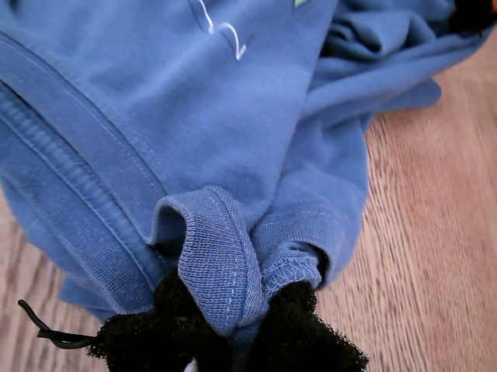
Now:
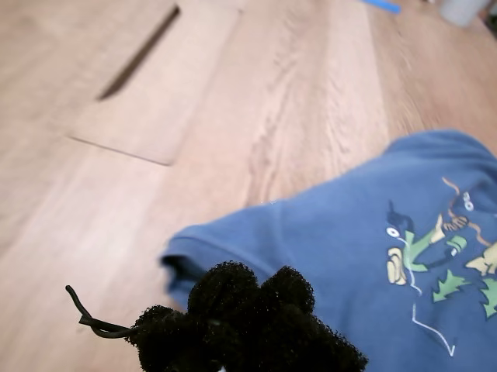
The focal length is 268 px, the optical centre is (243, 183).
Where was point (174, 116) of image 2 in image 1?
out of view
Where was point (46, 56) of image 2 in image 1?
out of view
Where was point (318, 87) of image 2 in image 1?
out of view
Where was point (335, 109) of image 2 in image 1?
out of view
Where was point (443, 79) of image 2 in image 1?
out of view
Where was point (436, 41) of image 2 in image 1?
out of view
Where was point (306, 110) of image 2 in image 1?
out of view
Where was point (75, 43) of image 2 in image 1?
out of view
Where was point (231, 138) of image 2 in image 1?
out of view
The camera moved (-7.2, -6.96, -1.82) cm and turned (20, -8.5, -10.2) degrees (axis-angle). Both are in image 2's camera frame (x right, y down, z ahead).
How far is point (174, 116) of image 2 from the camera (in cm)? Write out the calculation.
In image 1: out of view, so can't triangulate
Depth by eye ~ 24.8 cm
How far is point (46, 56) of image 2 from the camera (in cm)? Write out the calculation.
In image 1: out of view, so can't triangulate
Depth by eye ~ 25.1 cm
